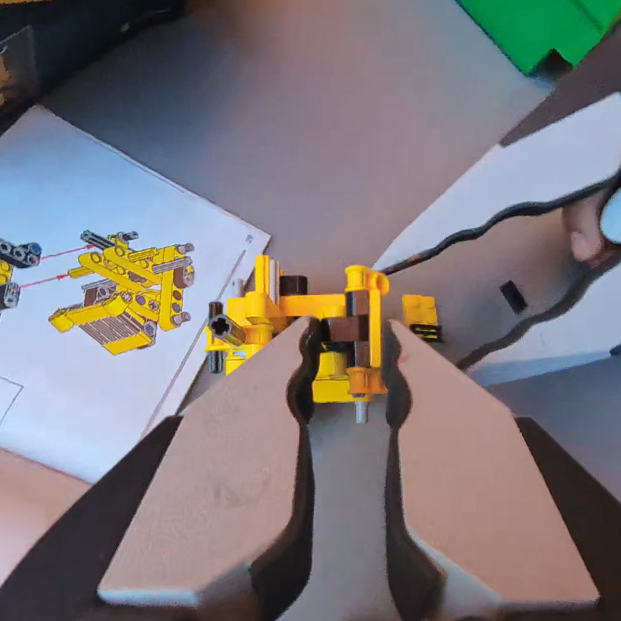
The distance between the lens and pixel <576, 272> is 27.4 centimetres.
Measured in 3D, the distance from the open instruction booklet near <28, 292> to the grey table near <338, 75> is 18.6 centimetres.
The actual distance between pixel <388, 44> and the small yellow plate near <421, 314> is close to 16.6 centimetres.
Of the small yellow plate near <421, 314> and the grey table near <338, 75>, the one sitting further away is the grey table.
